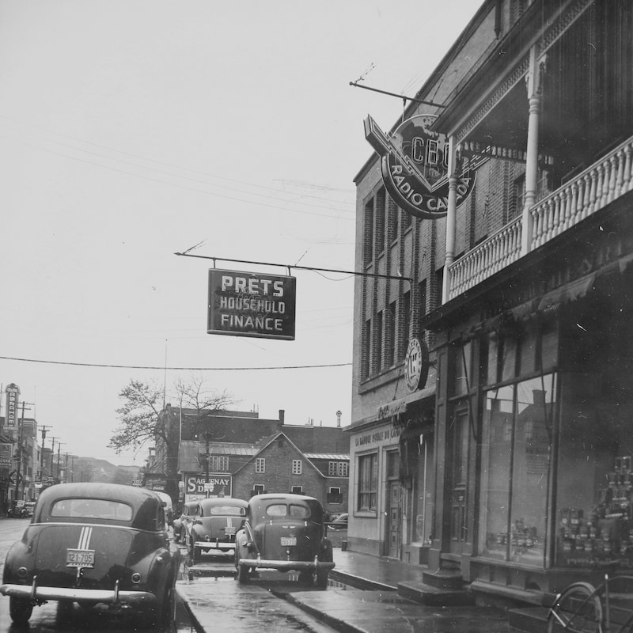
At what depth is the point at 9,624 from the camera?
10.3 meters

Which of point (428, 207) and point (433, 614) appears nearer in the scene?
point (433, 614)

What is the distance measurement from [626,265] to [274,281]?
1037 centimetres

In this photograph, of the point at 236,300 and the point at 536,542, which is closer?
the point at 536,542

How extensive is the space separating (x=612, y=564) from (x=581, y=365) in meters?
2.54

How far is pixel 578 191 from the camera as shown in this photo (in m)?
10.8

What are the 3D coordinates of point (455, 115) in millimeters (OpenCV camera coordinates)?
(2355, -3415, 14875)

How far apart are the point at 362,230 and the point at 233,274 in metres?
11.0

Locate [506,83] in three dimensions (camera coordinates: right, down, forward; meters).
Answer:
(2.86, -3.51, 13.23)

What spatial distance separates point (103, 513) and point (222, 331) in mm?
7719

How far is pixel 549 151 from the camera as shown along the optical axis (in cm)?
1408

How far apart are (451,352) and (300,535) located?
5.37 m

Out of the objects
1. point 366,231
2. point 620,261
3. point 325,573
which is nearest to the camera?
point 620,261

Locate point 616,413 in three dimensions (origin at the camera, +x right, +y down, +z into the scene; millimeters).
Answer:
(3661, 1182, 10695)

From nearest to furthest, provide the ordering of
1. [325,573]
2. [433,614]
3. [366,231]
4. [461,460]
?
[433,614] → [461,460] → [325,573] → [366,231]

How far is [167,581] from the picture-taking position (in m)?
10.6

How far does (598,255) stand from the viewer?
396 inches

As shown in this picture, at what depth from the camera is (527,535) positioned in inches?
453

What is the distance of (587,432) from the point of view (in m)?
10.9

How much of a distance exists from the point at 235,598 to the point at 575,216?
24.9 ft

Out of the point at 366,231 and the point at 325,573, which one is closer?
the point at 325,573

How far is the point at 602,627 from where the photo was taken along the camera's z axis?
261 inches

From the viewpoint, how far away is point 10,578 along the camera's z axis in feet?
32.6
